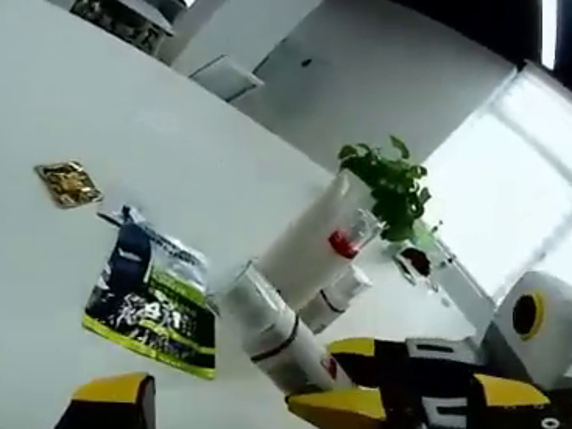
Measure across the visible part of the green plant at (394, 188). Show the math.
Physical size ≈ 30.9 cm
Opposite edges: (369, 145), (415, 222)
Apparent size = √((415 - 369)² + (222 - 145)²) = 90 px
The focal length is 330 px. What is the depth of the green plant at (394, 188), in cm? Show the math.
Depth = focal length · physical size / apparent size = 330 · 30.9 / 90 = 113.3 cm
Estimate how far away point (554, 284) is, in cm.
15.3
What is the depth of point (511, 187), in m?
2.25
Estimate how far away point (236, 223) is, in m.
0.50
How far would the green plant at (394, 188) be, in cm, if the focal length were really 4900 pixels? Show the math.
Depth = focal length · physical size / apparent size = 4900 · 30.9 / 90 = 1682.3 cm
